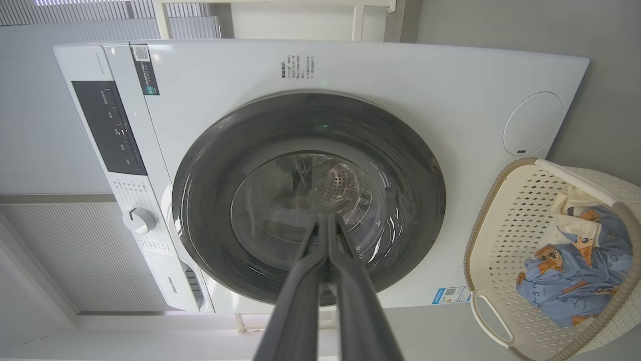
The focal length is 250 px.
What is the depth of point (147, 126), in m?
0.373
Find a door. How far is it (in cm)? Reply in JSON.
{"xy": [210, 166], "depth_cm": 36.2}
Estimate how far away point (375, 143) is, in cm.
36.1
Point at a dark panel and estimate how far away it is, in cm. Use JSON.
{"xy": [108, 128], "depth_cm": 37.8}
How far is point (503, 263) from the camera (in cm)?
47.6
